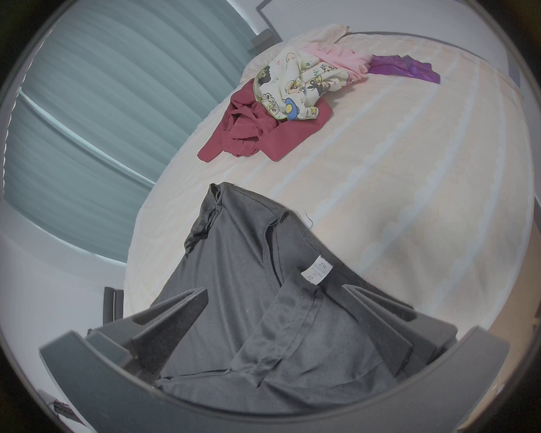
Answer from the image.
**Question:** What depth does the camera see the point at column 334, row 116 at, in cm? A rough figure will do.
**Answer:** 22 centimeters

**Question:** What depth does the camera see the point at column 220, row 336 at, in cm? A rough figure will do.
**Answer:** 17 centimeters

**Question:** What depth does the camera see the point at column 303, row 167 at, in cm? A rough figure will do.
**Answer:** 21 centimeters

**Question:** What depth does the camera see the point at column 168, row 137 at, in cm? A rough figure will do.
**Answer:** 112 centimeters

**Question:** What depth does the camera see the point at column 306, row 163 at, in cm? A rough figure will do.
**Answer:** 21 centimeters

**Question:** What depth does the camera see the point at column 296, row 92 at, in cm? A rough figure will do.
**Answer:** 19 centimeters

